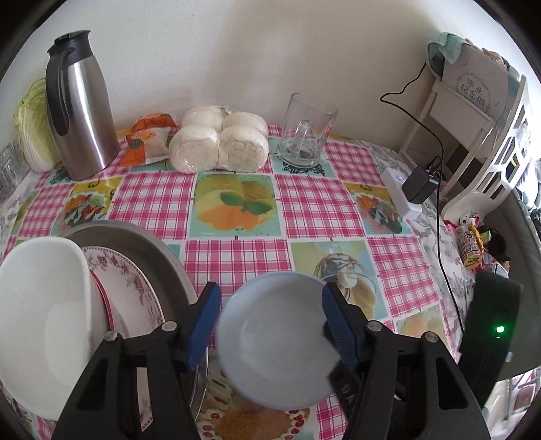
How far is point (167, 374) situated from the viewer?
0.158 ft

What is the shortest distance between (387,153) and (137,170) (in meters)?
0.592

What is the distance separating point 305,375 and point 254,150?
0.274 meters

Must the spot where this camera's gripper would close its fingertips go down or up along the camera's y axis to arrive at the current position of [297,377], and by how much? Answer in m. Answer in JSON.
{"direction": "down", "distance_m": 0.080}

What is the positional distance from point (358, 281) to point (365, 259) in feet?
0.123

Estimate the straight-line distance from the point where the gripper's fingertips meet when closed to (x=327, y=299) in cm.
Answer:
4.1

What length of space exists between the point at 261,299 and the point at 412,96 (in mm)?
647

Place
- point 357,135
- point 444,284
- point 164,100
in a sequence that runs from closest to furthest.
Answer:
point 444,284
point 164,100
point 357,135

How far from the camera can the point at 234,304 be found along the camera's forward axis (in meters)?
0.155

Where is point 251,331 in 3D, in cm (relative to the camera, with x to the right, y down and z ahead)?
(-1.5, 7.9, 15.4)

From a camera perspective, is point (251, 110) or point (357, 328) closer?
point (357, 328)

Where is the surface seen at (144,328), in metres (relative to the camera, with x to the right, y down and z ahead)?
(-0.106, 0.081, 0.139)

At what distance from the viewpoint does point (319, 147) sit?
321 mm

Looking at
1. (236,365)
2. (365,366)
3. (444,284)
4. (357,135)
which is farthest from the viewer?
(357,135)

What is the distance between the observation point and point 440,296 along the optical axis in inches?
9.78

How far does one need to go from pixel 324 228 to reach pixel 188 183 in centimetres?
20.4

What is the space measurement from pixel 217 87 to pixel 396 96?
0.469 m

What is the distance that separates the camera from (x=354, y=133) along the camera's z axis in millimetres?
508

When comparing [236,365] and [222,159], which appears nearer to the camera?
[236,365]

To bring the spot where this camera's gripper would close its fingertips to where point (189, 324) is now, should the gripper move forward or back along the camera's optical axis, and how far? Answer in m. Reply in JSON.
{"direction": "back", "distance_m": 0.054}

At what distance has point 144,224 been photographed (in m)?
0.232

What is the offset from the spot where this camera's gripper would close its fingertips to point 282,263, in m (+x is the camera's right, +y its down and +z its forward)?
(0.015, 0.002, 0.110)

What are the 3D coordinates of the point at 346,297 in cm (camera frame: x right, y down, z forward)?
(9.1, 7.7, 22.8)

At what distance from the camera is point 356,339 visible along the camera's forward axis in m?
0.068

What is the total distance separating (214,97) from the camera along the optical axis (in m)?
0.390

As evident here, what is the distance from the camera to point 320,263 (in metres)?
0.249

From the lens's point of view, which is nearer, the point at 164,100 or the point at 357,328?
the point at 357,328
